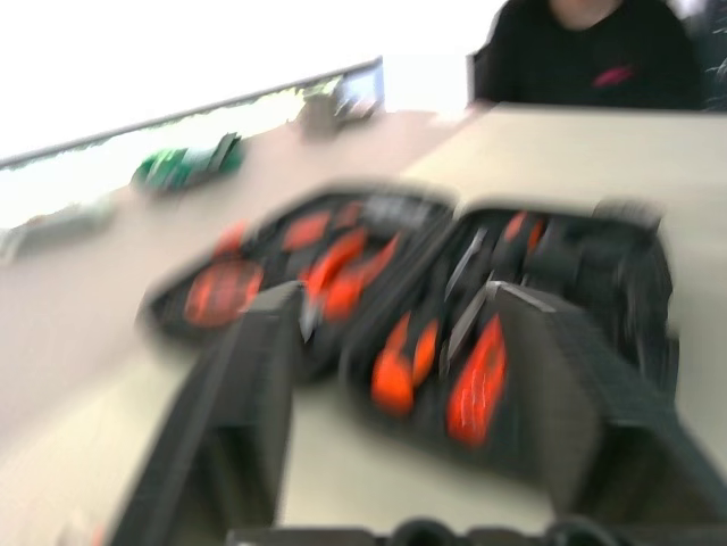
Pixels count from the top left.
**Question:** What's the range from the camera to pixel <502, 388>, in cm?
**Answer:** Roughly 21.1 cm.

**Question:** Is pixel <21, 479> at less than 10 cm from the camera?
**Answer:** no

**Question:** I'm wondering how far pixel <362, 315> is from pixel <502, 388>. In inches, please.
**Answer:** ~3.5 in

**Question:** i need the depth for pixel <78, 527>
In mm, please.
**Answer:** 191 mm from the camera.

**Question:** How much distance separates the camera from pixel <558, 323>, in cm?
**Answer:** Pixel <558, 323> sits about 7.9 cm away.

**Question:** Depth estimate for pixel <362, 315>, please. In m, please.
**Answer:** Approximately 0.262 m.

